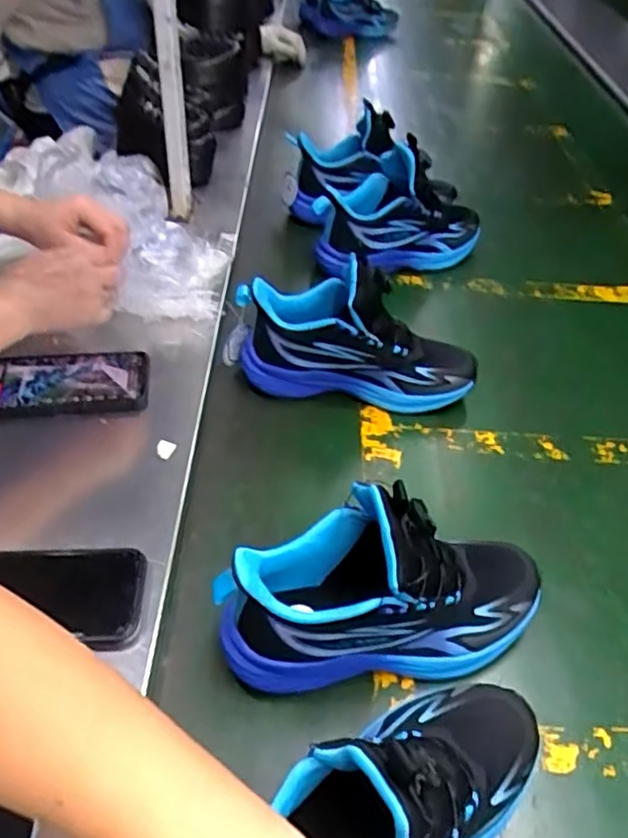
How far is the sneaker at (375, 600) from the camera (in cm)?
47.1
